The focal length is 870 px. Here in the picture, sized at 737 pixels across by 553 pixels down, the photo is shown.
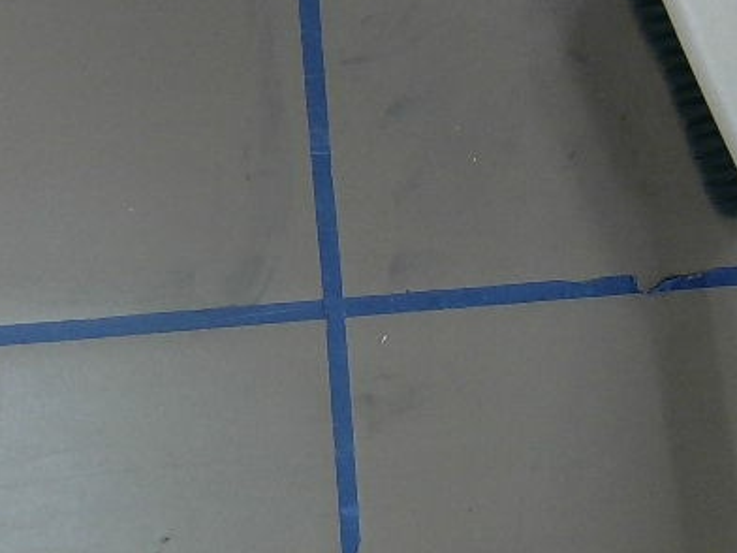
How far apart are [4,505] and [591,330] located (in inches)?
12.07

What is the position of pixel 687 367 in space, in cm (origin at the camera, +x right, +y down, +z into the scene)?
(16.3, 4.7, 44.6)

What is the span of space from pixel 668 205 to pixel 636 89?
0.198 feet

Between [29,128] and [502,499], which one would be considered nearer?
[29,128]

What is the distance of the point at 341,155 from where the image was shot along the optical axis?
1.401 ft

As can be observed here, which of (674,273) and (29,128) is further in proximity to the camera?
(674,273)

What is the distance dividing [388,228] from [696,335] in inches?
6.58

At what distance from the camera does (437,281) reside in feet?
1.43

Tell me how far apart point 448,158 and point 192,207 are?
12.8 centimetres

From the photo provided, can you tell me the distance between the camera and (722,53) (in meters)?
0.39

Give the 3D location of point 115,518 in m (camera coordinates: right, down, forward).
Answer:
(-0.127, 0.121, 0.432)

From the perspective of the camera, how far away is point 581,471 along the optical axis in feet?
1.46

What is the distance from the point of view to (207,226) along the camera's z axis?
42.5 cm

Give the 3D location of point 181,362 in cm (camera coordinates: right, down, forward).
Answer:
(-9.3, 4.2, 42.9)

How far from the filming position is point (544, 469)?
44.5 cm

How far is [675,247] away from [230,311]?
226 millimetres

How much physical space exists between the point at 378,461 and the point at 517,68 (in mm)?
208

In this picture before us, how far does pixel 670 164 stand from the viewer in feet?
1.44

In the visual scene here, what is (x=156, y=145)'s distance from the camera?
421mm

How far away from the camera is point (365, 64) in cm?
42.5
